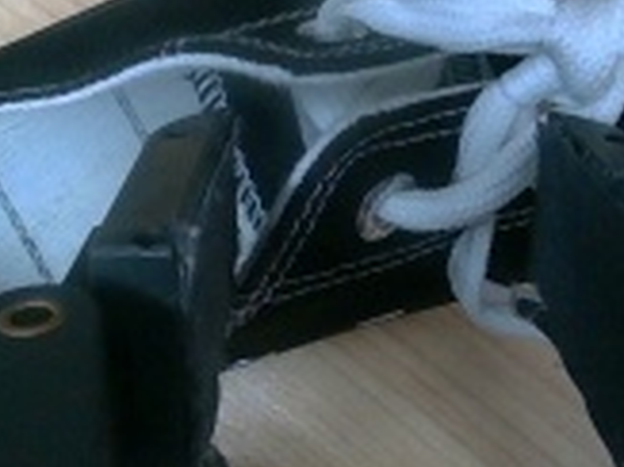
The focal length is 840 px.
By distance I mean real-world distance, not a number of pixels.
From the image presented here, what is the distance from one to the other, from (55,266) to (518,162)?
96mm

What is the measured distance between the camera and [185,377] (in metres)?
0.079

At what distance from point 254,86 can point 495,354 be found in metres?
0.080

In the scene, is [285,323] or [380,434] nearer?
[285,323]

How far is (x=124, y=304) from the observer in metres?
0.076

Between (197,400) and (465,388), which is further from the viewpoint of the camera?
(465,388)

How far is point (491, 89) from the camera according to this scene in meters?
0.117

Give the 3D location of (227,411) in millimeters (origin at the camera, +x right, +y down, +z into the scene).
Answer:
(-17, 36, 174)

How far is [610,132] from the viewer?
9.7 cm

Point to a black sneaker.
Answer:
(74, 93)

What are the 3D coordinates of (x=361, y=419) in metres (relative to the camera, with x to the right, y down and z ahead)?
(0.010, 0.037, 0.174)

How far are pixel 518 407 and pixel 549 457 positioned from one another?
11mm

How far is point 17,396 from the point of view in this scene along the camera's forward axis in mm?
62

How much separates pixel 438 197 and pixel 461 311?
5.7cm

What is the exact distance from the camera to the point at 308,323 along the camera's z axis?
0.496ft

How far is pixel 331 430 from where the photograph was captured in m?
0.173

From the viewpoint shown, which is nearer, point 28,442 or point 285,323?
point 28,442

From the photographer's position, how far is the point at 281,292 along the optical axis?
138 mm
